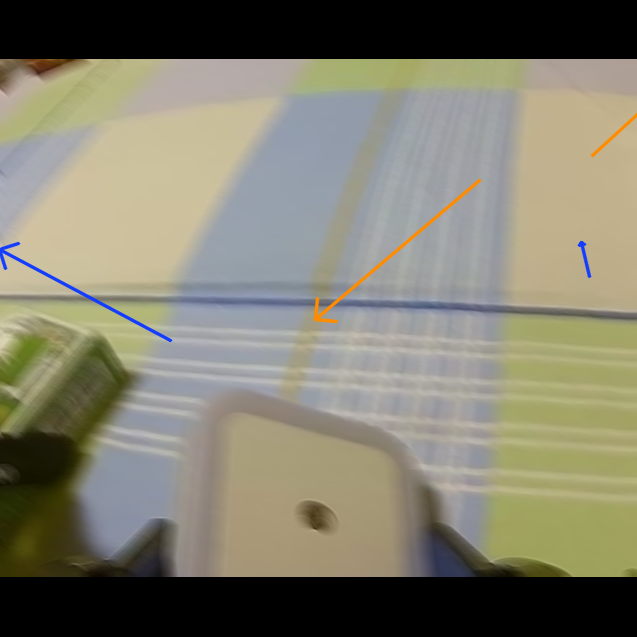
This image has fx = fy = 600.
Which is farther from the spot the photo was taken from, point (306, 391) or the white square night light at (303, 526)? point (306, 391)
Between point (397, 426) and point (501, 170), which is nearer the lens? point (397, 426)
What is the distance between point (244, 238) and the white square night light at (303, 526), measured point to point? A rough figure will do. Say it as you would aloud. eighteen centimetres
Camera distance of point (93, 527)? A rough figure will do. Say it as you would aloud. twenty centimetres
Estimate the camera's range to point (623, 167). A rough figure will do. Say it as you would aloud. twenty-six centimetres
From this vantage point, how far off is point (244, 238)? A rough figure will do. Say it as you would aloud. twenty-eight centimetres
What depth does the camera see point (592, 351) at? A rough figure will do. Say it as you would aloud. twenty centimetres
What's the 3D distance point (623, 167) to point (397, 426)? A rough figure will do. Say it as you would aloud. eighteen centimetres
